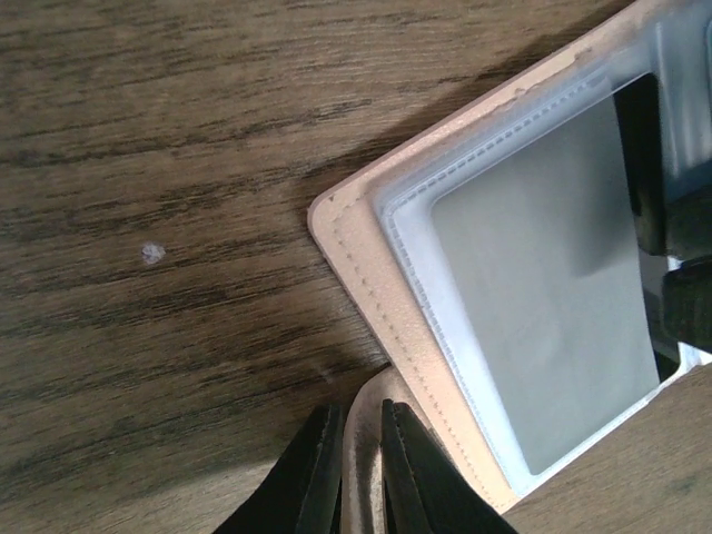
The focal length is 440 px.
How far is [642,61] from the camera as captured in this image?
0.279 feet

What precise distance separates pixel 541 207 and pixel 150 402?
86mm

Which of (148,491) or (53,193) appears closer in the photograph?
(53,193)

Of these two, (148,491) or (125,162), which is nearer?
(125,162)

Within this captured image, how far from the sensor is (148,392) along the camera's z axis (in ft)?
0.265

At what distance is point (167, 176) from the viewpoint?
0.228 feet

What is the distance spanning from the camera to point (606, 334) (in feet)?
0.352

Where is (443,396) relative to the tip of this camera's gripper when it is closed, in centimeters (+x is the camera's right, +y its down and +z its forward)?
(1.8, -0.6, 0.4)

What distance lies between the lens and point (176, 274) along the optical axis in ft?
0.247

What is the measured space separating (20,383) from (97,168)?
40mm

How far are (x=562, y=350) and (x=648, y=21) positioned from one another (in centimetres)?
7.1

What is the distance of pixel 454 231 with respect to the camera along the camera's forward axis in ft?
0.280

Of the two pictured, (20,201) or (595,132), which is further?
(595,132)

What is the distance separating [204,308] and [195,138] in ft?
0.097

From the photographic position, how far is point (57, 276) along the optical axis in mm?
69

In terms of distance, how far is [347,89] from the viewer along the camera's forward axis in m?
0.074

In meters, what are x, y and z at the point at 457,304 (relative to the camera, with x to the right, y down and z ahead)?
(0.020, 0.007, 0.091)

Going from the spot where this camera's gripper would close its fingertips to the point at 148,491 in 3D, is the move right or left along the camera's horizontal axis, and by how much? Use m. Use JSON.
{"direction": "left", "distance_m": 0.044}

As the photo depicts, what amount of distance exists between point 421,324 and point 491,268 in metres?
0.019

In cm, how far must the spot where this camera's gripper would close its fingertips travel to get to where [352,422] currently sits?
0.3

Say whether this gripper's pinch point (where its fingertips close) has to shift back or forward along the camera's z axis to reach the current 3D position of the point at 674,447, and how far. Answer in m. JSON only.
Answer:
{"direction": "forward", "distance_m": 0.052}

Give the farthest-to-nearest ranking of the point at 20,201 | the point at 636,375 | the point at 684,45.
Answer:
the point at 636,375, the point at 684,45, the point at 20,201

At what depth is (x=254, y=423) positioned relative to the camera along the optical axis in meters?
0.091

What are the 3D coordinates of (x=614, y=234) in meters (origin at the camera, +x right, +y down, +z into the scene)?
(0.057, -0.008, 0.098)

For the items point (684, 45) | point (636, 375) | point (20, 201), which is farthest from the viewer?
point (636, 375)

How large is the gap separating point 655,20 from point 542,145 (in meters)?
0.033

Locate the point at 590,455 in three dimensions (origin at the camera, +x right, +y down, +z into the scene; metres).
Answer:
(0.071, 0.057, 0.133)
